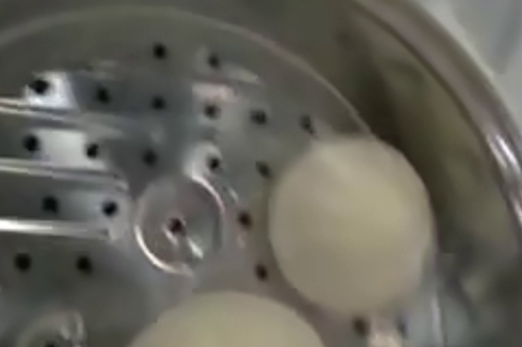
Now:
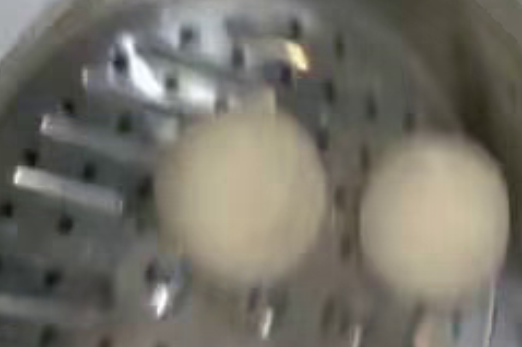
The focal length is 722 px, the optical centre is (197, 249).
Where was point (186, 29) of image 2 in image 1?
[39, 80]
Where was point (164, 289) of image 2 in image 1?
out of view
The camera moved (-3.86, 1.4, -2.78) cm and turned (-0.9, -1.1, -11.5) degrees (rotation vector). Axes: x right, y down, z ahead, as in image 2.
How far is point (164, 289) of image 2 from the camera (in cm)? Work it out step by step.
In image 1: out of view, so can't triangulate
Depth ≈ 31.5 cm
